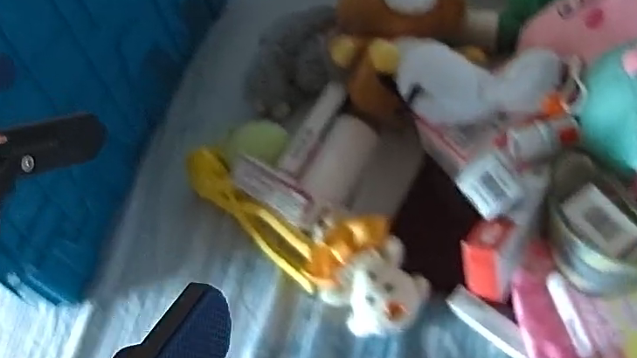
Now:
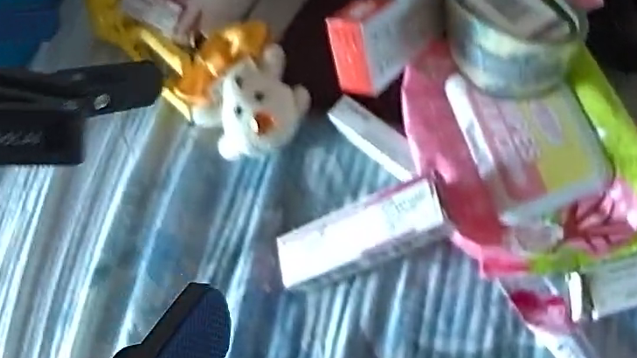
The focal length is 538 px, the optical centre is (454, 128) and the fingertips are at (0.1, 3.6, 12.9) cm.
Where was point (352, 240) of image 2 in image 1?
out of view
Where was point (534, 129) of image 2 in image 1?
[621, 320]
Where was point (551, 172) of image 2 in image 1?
[634, 353]
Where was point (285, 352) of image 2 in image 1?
out of view
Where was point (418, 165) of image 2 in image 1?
[530, 350]
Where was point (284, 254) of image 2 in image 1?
out of view
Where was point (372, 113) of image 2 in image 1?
[490, 306]
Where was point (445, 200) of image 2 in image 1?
out of view
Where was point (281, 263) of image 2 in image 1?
out of view
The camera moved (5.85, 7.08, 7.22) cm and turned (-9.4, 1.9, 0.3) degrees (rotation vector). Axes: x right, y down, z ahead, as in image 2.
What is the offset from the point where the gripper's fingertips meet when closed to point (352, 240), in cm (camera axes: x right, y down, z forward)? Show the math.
In image 1: out of view, so can't triangulate
Estimated depth ≈ 26.3 cm
Right of the camera ≈ -5.1 cm
Down from the camera ≈ 5.6 cm
From the fingertips = (right, down, depth) − fingertips = (-5.1, 5.6, 26.3) − (0.1, 3.6, 12.9) = (-5.2, 2.0, 13.4) cm
Would closing now pinch that exact spot? no
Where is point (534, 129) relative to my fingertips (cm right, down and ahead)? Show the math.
In image 1: (621, 320)
Lens distortion: too large to triangulate
Estimated depth ≈ 27.7 cm
Right of the camera = (x − centre x) × depth / focal length = (534 − 454) × 27.7 / 538 = 4.1 cm
Down from the camera = (y − centre y) × depth / focal length = (129 − 128) × 27.7 / 538 = 0.1 cm
From the fingertips = (right, down, depth) − fingertips = (4.1, 0.1, 27.7) − (0.1, 3.6, 12.9) = (4.0, -3.5, 14.8) cm
Would closing now pinch that exact spot? no
